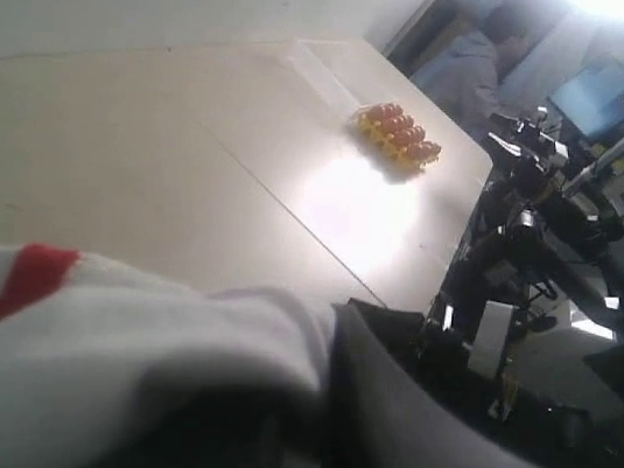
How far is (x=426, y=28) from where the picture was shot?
332.8cm

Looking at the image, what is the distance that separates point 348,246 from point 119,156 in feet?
1.402

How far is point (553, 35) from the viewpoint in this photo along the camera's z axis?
3346 mm

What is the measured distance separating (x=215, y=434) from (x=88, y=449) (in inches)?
1.18

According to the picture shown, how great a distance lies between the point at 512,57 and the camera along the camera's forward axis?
342.7 centimetres

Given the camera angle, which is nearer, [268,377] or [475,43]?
[268,377]

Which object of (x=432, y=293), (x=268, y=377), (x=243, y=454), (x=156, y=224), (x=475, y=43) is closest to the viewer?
(x=243, y=454)

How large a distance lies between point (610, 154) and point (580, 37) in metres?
2.199

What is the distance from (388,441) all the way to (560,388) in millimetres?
1408

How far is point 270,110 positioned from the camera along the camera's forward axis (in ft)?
4.037

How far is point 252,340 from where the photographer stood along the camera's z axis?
95 mm

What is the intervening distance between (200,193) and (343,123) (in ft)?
2.259

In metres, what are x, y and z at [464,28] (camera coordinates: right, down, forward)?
(0.892, -1.200, 3.338)

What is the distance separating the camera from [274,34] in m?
1.454

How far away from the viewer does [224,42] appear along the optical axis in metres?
1.291

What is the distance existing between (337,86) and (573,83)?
2.572 metres

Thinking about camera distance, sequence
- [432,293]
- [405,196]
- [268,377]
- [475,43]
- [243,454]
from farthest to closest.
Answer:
1. [475,43]
2. [405,196]
3. [432,293]
4. [268,377]
5. [243,454]

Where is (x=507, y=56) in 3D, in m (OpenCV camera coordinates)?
(1.170, -1.060, 3.422)

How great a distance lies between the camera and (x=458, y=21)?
3.323 metres

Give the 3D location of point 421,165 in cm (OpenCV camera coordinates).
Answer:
(30.0, -18.9, 156.6)

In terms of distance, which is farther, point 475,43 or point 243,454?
point 475,43

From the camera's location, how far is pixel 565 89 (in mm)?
3543

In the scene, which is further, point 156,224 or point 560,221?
point 560,221
